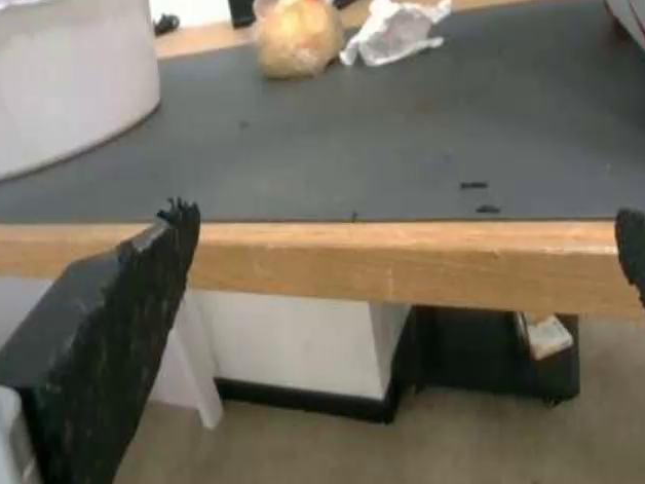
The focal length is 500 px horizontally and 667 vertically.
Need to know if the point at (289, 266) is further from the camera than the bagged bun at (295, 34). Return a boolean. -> False
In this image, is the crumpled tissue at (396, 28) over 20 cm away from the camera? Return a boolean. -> True
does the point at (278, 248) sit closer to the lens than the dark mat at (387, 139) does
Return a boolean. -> True
